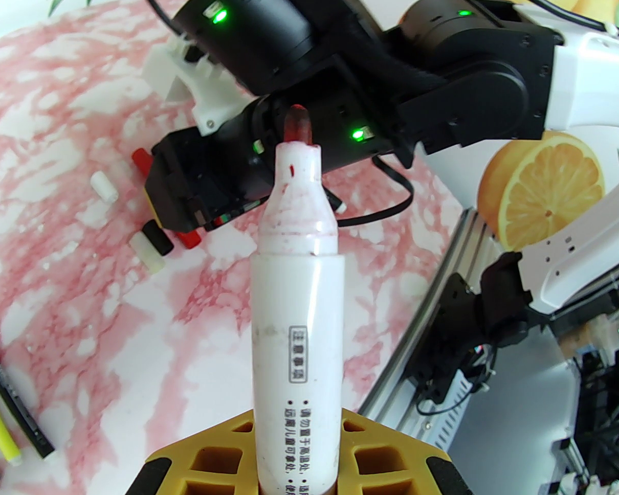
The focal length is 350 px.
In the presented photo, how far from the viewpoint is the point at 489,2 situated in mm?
111

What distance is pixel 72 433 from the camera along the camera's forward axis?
0.17 meters

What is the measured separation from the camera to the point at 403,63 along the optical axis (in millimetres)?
116

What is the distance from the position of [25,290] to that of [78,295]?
0.05 metres

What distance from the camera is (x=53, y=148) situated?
0.847 ft

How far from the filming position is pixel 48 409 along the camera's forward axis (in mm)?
172

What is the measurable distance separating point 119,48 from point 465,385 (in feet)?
2.14

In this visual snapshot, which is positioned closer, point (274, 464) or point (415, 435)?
point (274, 464)

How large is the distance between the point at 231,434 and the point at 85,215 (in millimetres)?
264

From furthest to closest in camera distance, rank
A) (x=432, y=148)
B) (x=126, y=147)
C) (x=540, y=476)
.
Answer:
(x=540, y=476)
(x=126, y=147)
(x=432, y=148)

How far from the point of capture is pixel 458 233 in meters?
0.55

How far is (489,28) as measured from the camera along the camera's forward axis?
95mm

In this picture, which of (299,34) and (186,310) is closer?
(299,34)

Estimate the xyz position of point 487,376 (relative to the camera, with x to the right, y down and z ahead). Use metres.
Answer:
(0.252, 0.180, 0.412)

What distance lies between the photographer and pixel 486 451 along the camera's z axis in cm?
36.0

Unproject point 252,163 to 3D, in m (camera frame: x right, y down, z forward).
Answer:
(-0.031, -0.046, 0.187)

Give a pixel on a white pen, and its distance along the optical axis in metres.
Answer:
(295, 345), 0.052 metres

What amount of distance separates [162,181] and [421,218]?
38.8cm
